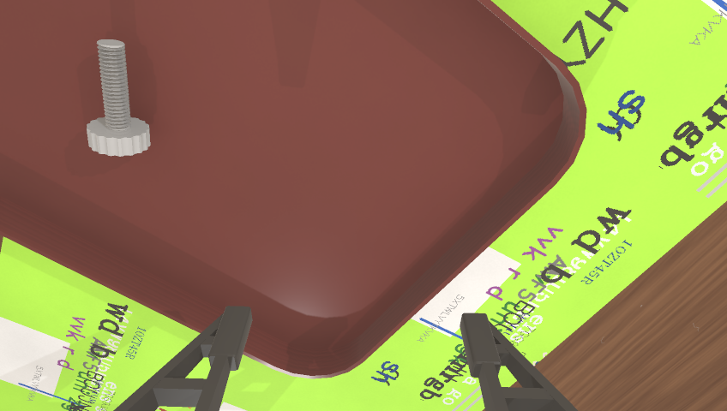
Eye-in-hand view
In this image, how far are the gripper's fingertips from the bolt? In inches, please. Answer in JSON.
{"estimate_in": 4.1}

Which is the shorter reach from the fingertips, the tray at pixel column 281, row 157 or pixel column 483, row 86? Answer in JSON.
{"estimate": "tray"}

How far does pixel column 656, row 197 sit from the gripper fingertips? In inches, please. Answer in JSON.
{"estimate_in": 4.8}

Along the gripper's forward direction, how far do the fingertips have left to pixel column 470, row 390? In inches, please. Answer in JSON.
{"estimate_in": 1.6}

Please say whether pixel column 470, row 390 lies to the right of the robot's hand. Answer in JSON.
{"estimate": true}

